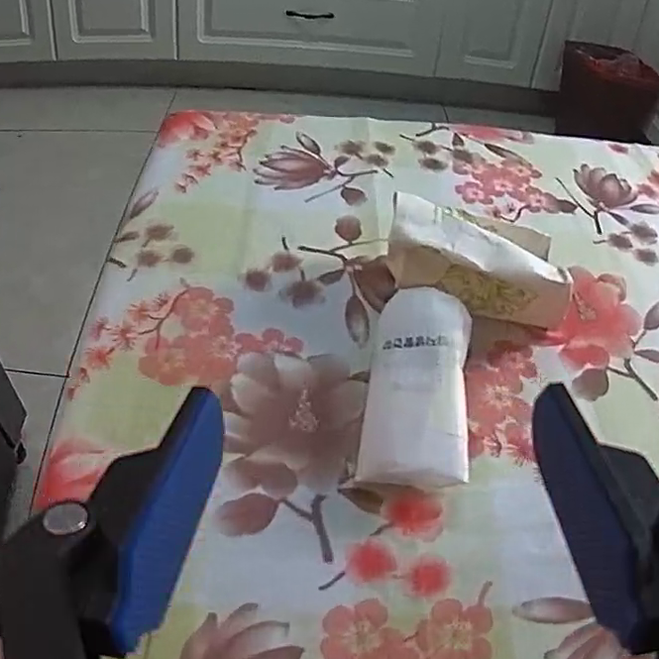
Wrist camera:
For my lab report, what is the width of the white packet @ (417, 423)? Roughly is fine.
4 centimetres
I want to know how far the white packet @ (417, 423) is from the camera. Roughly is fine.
23 centimetres
